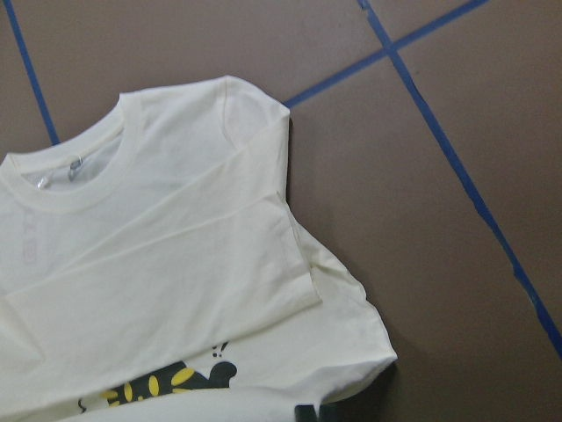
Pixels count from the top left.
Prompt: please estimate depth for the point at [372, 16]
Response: 17.3 inches

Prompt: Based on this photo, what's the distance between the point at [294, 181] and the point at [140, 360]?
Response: 9.9 inches

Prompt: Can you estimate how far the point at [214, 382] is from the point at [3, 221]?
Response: 12.8 inches

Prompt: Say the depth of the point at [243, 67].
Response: 18.2 inches

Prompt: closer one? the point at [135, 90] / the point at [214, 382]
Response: the point at [214, 382]

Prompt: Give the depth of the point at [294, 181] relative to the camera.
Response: 16.9 inches

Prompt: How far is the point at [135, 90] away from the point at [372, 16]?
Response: 11.3 inches

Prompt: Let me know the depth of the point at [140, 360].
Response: 17.0 inches

